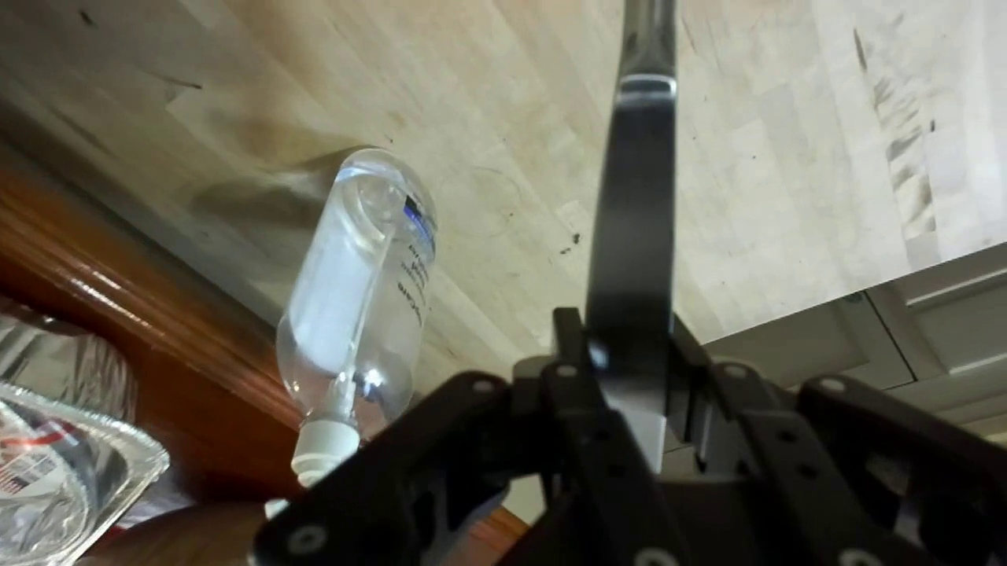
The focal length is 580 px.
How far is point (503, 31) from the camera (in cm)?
36.5
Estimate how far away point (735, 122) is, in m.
0.405
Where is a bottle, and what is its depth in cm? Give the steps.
Pixel: (351, 323)
Endpoints: (287, 307), (420, 332)
Span in pixels = sqrt((420 - 287)^2 + (332 - 307)^2) = 135 px
Physical span: about 8.0 cm
Depth = focal length * physical span / span in pixels = 580 * 8.0 / 135 = 34.4 cm
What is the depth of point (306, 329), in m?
0.338
